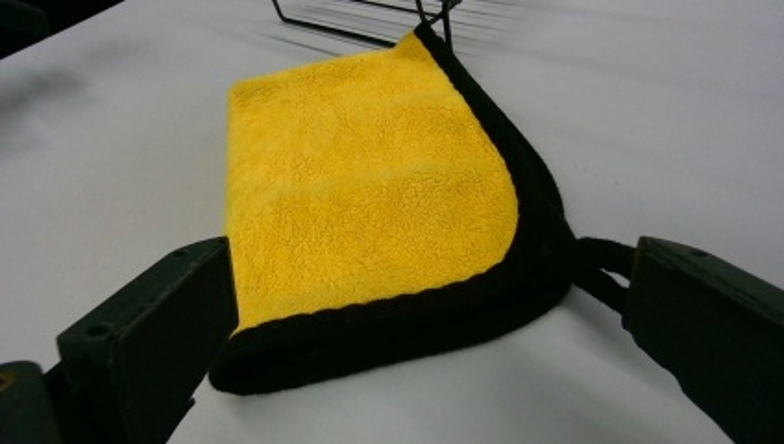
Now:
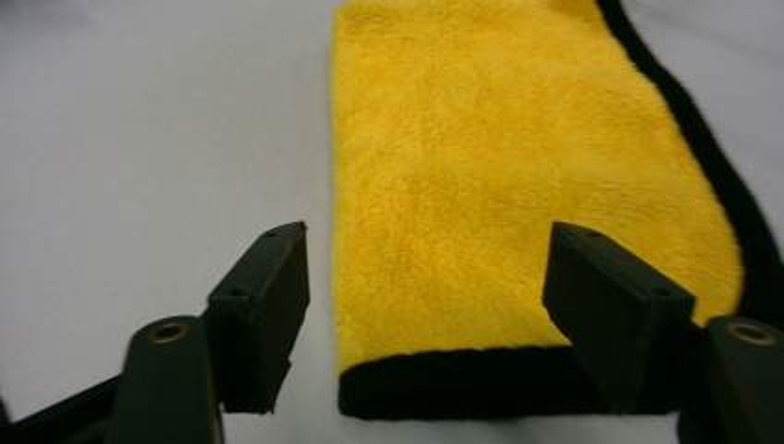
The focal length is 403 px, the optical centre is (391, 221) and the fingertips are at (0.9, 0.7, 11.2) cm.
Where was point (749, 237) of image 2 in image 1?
[523, 191]
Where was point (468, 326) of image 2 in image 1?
[307, 300]
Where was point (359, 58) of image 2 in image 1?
[248, 123]
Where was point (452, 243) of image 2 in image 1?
[306, 244]
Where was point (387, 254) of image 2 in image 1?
[256, 263]
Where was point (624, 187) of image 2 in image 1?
[437, 175]
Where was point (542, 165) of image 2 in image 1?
[379, 172]
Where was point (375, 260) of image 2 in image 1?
[246, 269]
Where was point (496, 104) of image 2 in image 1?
[350, 135]
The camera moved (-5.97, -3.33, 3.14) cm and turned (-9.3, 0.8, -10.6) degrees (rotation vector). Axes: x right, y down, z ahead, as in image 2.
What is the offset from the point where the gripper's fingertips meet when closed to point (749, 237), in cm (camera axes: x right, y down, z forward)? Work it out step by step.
Same point in image 1: (523, 191)
Lens distortion: small
Corrected for the turn = (523, 191) rotated by (9.3, -0.8, 10.6) degrees = (529, 150)
Parallax in x = 529 - 749 = -220 px
Pixels from centre = 529 - 391 = 138 px
Depth = (focal length * move right - pixels from centre * move ahead) / parallax = (403 * (-5.97) - 138 * 3.14) / (-220) = (-2405.91 - 433.32) / (-220) = -2839.23 / (-220) = 12.9 cm
Right of the camera = (x - centre x) * depth / focal length = (749 - 391) * 12.9 / 403 = 11.5 cm
Down from the camera = (y - centre y) * depth / focal length = (237 - 221) * 12.9 / 403 = 0.5 cm
From the fingertips = (right, down, depth) - fingertips = (11.5, 0.5, 12.9) - (0.9, 0.7, 11.2) = (10.6, -0.2, 1.7) cm
Between the fingers? no
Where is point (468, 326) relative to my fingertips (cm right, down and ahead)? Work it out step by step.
Same point in image 1: (307, 300)
Lens distortion: small
Corrected for the turn = (307, 300) rotated by (9.3, -0.8, 10.6) degrees = (295, 217)
Parallax in x = 295 - 468 = -173 px
Pixels from centre = 295 - 391 = -96 px
Depth = (focal length * move right - pixels from centre * move ahead) / parallax = (403 * (-5.97) - (-96) * 3.14) / (-173) = (-2405.91 - (-301.44)) / (-173) = -2104.47 / (-173) = 12.2 cm
Right of the camera = (x - centre x) * depth / focal length = (468 - 391) * 12.2 / 403 = 2.3 cm
Down from the camera = (y - centre y) * depth / focal length = (326 - 221) * 12.2 / 403 = 3.2 cm
From the fingertips = (right, down, depth) - fingertips = (2.3, 3.2, 12.2) - (0.9, 0.7, 11.2) = (1.4, 2.5, 1.0) cm
Between the fingers? no
